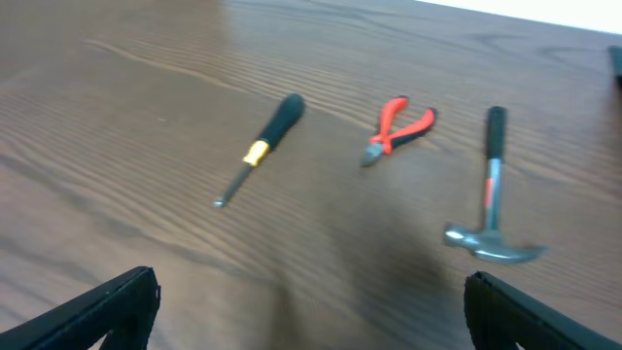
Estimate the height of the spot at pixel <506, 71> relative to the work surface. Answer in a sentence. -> It's 0.000 meters up.
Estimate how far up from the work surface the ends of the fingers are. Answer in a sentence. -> The tips are 0.125 meters up.
